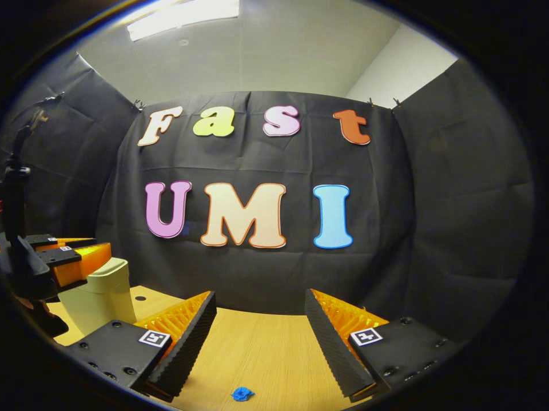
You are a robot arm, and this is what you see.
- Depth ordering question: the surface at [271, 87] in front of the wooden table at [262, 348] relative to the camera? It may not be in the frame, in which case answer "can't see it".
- No.
